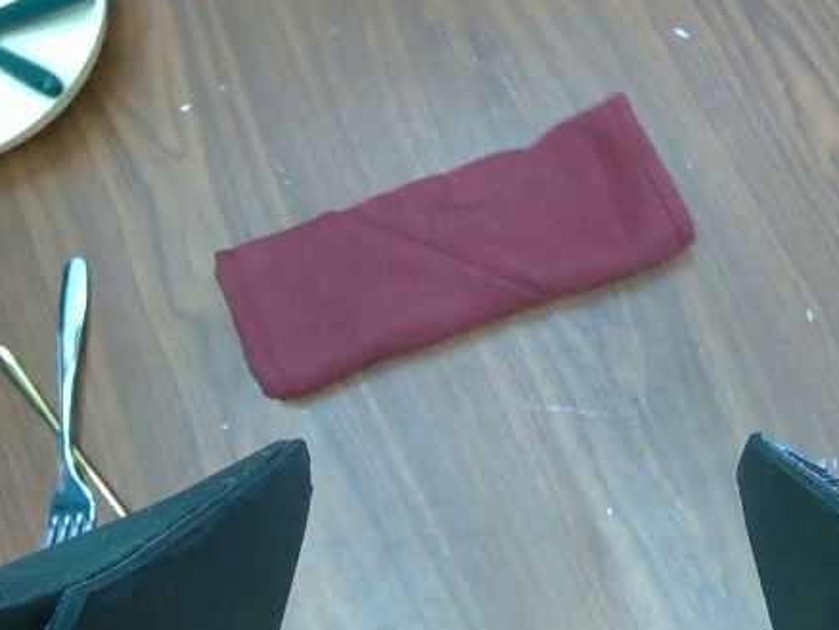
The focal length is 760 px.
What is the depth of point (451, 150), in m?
0.450
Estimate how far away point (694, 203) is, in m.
0.436
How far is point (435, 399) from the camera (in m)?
0.420
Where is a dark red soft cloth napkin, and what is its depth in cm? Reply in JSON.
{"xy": [453, 251], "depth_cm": 41.7}
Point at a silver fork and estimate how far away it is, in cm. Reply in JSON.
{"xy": [69, 516], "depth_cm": 41.5}
